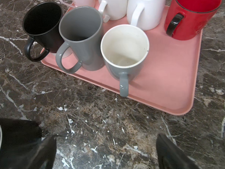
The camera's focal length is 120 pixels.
The horizontal offset in the image from the tool tip to the pink tray at (167, 76) is 143 millimeters to the right.
Measured along the approach axis, the fingertips are short of the pink tray at (167, 76) by 179 millimeters.
